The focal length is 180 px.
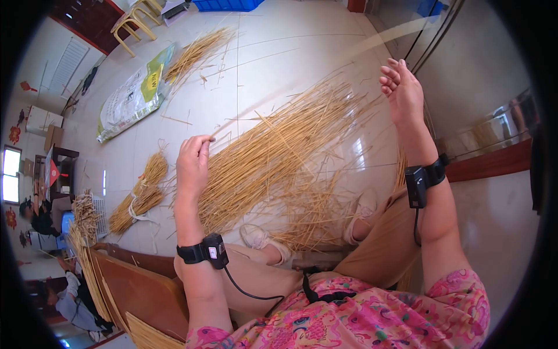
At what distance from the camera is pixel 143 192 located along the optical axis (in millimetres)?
744

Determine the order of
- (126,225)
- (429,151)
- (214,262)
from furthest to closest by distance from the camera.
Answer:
(126,225) > (214,262) > (429,151)

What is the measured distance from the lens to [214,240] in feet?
0.955

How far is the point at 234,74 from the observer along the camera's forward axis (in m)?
0.855

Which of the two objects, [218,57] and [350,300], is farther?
[218,57]

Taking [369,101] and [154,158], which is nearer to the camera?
[369,101]

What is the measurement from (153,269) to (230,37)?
4.783ft

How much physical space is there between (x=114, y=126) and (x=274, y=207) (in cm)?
126.0

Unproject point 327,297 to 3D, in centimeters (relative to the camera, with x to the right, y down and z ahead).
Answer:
(11.8, 27.5, 30.0)

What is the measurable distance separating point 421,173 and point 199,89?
104.1 centimetres

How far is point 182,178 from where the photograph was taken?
294 mm

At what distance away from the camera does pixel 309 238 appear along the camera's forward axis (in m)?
0.680

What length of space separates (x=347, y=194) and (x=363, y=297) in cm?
51.3

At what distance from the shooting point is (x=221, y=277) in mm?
319

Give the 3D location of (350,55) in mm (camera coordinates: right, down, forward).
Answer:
(429, -629, 769)

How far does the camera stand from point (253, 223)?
74.8 cm

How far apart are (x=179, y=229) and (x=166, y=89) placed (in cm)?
100.3

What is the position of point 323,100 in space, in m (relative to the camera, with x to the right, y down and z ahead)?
(0.227, -0.311, 0.737)

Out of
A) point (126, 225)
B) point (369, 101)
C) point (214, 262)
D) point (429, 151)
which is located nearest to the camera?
point (429, 151)

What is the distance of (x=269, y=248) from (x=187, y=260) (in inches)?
15.47

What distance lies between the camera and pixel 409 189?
21.5 centimetres

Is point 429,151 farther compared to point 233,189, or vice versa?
point 233,189

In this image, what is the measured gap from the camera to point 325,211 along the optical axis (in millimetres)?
689
